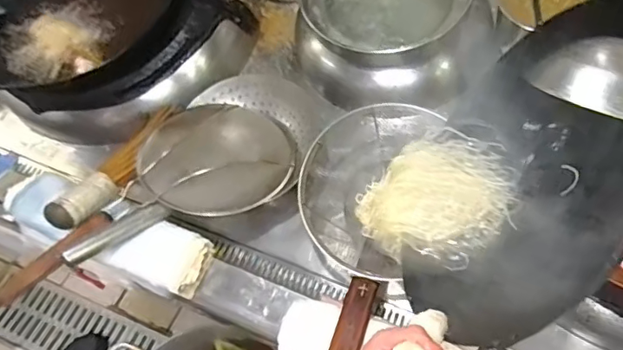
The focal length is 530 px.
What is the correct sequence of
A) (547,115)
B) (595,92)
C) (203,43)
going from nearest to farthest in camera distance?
1. (595,92)
2. (547,115)
3. (203,43)

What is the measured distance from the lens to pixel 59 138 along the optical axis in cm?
110.2

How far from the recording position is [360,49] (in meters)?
0.933

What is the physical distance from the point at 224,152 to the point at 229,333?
35.4 cm

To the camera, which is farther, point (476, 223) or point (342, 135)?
point (342, 135)

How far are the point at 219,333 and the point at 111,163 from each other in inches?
14.80

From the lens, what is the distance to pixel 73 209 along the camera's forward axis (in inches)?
32.70

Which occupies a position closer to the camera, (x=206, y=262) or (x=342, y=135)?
(x=206, y=262)

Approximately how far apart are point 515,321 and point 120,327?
4.476 ft

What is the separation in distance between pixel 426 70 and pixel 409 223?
33.6 centimetres

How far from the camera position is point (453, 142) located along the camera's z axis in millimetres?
765

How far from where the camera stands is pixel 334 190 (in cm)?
91.4

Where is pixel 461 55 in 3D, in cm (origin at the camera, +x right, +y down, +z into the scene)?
(28.1, -22.2, 94.9)

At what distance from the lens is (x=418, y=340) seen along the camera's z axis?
0.515 m

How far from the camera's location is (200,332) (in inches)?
39.93

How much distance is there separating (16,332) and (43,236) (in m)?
0.884

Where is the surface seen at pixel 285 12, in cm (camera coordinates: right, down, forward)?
(-4.7, -34.8, 115.8)

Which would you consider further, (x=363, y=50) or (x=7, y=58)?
(x=7, y=58)

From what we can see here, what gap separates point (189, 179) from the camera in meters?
0.849

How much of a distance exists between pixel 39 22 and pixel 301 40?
480mm

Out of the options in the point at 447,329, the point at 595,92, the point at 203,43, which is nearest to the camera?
the point at 595,92

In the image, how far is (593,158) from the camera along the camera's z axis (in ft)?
1.990

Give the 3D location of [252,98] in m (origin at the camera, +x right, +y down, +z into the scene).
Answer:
(-0.099, -0.137, 0.980)
